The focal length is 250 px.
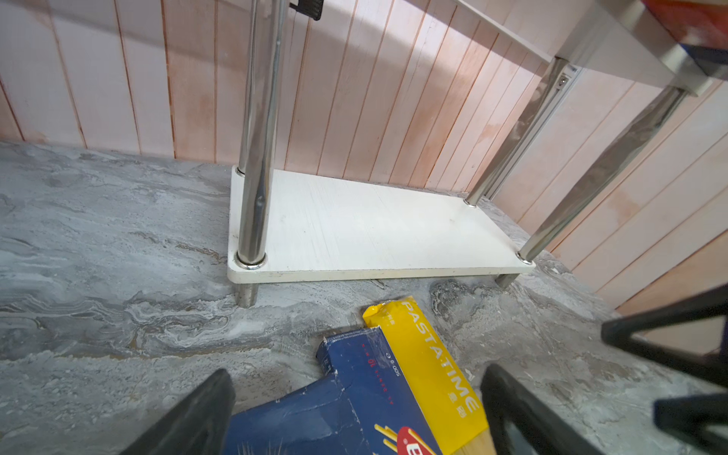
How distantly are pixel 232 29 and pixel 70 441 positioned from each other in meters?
0.491

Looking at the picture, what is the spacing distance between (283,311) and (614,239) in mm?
815

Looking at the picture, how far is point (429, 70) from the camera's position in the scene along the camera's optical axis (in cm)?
56.8

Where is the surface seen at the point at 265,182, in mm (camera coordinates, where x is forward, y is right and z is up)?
(200, -72, 38)

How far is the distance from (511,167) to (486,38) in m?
0.400

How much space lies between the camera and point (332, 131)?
1.855 feet

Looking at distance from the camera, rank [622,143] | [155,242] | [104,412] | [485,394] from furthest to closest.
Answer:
[622,143] > [155,242] > [104,412] > [485,394]

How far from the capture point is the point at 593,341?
0.464 metres

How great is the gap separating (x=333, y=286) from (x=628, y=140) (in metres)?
0.434

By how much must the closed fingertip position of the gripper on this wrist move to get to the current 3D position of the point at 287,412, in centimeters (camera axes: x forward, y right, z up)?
(7.3, -4.5, -5.8)

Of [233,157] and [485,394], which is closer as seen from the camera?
[485,394]

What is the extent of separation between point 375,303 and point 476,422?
162 millimetres

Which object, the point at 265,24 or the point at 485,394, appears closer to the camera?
the point at 485,394

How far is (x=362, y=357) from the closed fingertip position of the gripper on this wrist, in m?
0.167

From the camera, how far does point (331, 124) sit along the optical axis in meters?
0.557

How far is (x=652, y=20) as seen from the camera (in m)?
0.210

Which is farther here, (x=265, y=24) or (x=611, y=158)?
(x=611, y=158)

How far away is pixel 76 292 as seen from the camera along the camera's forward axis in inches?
9.49

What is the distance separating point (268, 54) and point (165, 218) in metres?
0.288

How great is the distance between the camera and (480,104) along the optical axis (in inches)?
26.88

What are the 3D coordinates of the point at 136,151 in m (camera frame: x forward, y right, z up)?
(0.445, -0.385, 0.137)

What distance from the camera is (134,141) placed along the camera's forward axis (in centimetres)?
43.5

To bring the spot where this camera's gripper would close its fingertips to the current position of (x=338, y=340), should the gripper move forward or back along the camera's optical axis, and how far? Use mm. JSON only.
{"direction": "forward", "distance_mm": 162}

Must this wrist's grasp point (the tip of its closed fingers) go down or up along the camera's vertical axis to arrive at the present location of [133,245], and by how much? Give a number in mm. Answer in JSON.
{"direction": "up", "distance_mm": 40}

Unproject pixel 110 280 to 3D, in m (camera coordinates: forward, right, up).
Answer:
(0.260, -0.252, -0.043)

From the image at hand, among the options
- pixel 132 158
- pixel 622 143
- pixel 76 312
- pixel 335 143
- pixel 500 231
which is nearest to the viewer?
pixel 76 312

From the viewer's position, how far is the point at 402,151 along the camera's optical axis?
672 millimetres
